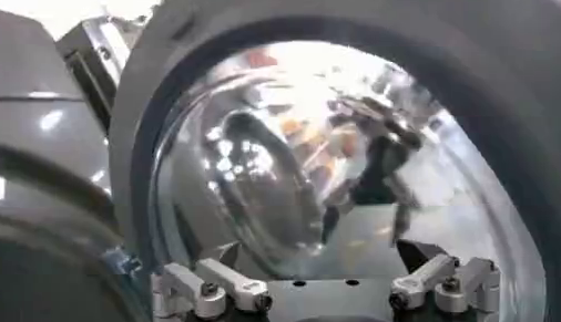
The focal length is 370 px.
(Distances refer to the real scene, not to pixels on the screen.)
From the point at <31, 281> to the point at <31, 146> it is fifteen centimetres.
From the point at <64, 194> to the point at <105, 187> it is five centimetres.
From the point at <14, 112> to the point at <9, 219> it is thirteen centimetres.
